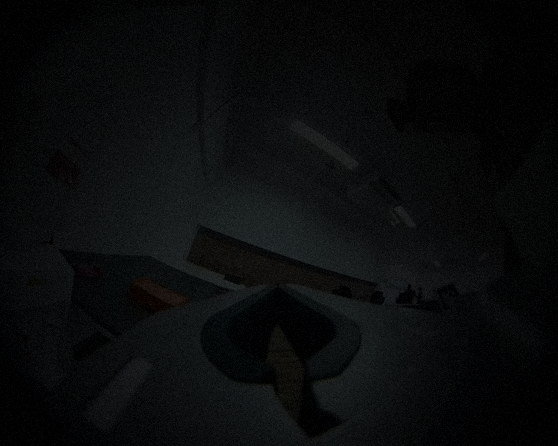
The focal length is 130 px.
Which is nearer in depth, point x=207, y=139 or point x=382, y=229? Point x=207, y=139 is nearer the lens.
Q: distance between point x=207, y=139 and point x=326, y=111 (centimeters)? About 172 cm, straight-line.
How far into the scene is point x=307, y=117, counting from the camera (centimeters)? Looks like 174 cm.
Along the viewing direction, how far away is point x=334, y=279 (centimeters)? Looks like 289 cm.
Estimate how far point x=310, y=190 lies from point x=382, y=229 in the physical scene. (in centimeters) Around 282 cm.
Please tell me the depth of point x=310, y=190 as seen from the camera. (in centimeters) 295 cm or so.
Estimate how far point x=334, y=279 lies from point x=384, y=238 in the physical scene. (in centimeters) Roughly 275 cm.
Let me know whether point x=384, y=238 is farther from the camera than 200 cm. Yes
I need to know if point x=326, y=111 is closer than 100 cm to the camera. No
